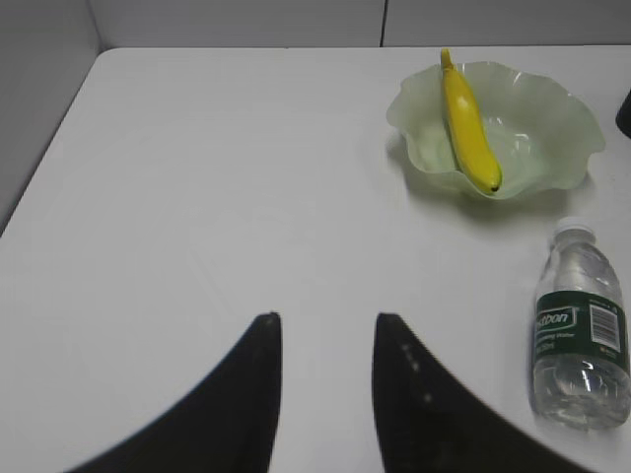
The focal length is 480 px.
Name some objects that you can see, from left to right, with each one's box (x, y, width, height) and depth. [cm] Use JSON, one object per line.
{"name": "pale green bowl", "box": [386, 62, 219, 138], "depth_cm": 53.5}
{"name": "yellow banana", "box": [441, 48, 61, 146], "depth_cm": 47.0}
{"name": "clear plastic water bottle", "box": [532, 218, 99, 212], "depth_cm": 31.7}
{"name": "black object", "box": [616, 92, 15, 46], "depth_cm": 56.4}

